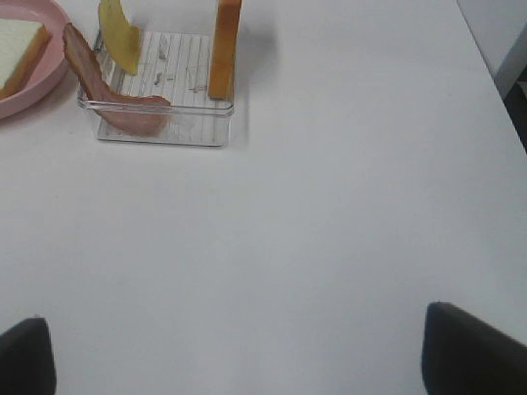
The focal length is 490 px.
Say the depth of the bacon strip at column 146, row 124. 437 mm
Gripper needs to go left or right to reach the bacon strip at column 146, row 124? Left
